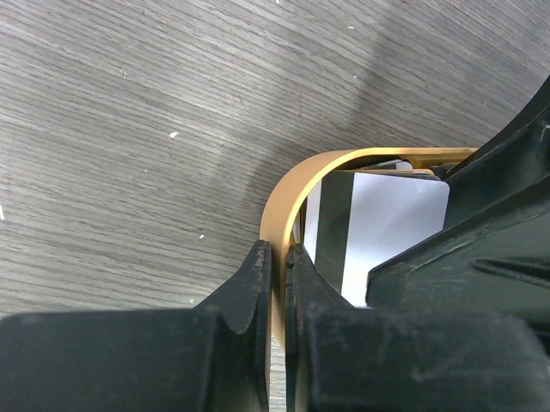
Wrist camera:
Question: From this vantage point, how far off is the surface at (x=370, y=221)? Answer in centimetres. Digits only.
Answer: 14.8

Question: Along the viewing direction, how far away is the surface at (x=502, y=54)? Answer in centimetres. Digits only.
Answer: 20.1

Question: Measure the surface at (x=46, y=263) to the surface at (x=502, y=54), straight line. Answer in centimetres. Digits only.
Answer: 24.7

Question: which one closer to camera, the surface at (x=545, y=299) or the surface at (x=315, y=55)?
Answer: surface at (x=545, y=299)

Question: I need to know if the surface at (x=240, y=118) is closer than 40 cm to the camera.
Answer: Yes

